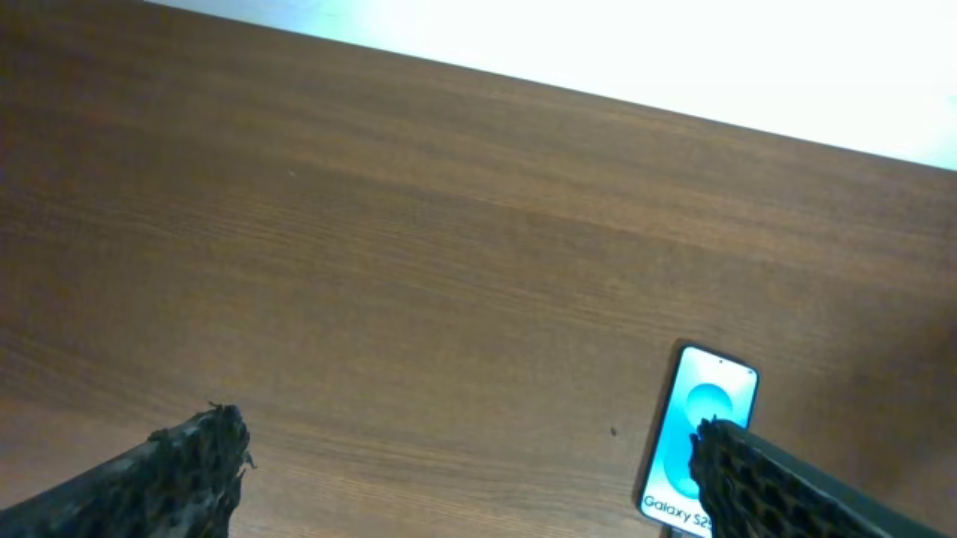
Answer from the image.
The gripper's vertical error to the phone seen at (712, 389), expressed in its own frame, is 22.7 cm down.
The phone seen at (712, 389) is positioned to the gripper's right.
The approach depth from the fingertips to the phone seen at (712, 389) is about 28.6 cm.
